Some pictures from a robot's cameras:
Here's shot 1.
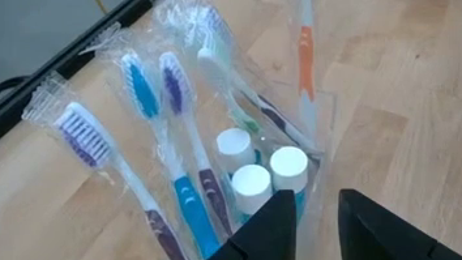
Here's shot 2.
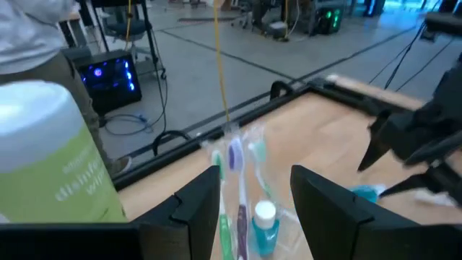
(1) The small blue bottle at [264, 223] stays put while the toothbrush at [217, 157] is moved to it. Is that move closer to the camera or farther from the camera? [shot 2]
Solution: Closer.
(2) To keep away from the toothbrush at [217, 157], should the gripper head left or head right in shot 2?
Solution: Right.
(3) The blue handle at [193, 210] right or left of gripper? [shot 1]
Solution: Left.
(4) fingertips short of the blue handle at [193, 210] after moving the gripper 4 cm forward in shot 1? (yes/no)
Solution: Yes.
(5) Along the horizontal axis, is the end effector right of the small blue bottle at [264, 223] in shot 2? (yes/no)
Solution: No.
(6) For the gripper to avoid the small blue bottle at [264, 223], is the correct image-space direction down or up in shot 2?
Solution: Up.
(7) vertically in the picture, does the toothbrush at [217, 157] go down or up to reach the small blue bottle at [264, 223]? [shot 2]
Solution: Down.
